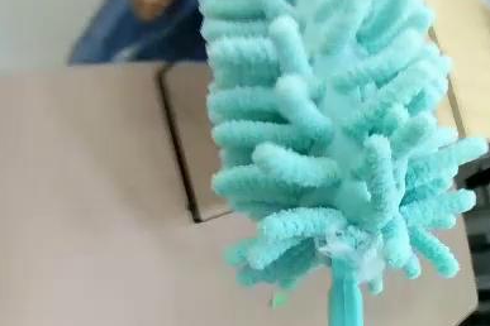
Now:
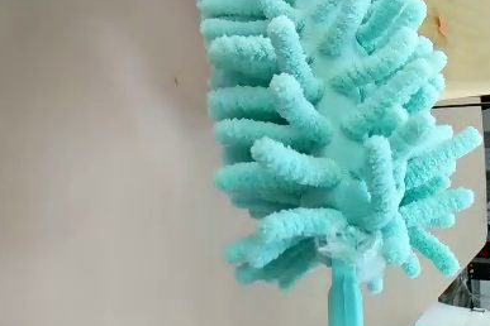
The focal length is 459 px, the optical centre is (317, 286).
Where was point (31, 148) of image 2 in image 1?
[30, 240]
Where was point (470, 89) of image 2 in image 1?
hidden
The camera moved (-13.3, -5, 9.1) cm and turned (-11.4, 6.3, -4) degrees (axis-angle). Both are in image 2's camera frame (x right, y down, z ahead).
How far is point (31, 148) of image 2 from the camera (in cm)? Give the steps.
Same point in image 1: (30, 240)
Lens distortion: too large to triangulate
Depth by eye ≈ 25.8 cm
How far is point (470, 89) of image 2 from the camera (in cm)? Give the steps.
Same point in image 1: hidden, so can't triangulate
Depth by eye ≈ 46.2 cm
